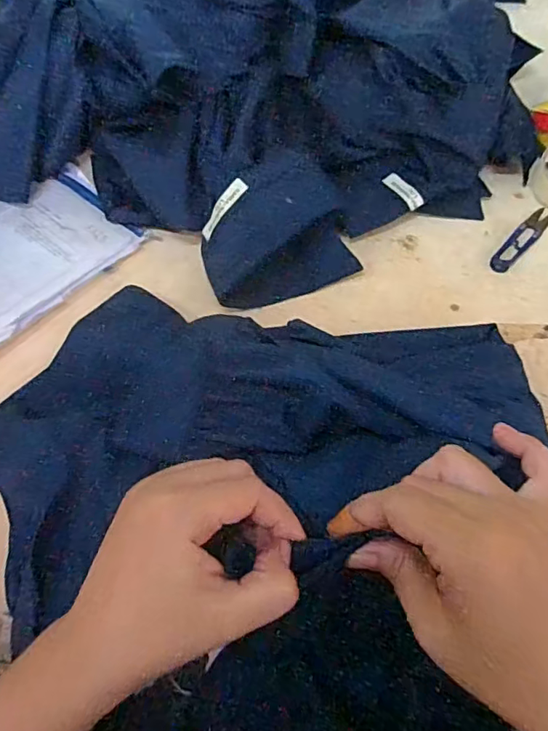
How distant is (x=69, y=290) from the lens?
52.5 cm

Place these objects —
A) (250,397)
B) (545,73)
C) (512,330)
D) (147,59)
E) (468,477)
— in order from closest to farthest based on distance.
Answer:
(468,477) < (250,397) < (512,330) < (147,59) < (545,73)

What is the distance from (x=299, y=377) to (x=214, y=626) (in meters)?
0.214

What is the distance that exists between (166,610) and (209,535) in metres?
0.034

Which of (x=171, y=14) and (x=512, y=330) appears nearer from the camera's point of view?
(x=512, y=330)

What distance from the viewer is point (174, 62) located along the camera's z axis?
542 millimetres

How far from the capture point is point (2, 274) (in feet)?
1.733

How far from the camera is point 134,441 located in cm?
39.0

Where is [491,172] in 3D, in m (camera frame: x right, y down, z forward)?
(0.239, -0.212, 0.585)

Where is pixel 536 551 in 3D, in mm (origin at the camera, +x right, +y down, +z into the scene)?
(111, 79, 232)

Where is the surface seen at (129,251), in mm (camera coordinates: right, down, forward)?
(-156, -123, 559)

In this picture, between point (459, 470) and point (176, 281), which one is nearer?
point (459, 470)

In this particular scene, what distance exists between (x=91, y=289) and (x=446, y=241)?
1.194 ft

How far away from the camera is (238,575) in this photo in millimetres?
227

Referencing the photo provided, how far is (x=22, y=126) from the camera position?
574 millimetres

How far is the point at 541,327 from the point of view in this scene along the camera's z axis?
485 mm

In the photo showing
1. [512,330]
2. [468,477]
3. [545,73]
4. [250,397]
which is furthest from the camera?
[545,73]

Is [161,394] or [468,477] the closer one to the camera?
[468,477]

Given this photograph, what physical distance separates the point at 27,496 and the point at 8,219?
332mm

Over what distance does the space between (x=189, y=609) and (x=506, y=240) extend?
0.478 m

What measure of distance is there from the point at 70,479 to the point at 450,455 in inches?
10.80

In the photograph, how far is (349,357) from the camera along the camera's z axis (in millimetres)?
419

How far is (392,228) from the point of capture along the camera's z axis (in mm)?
551
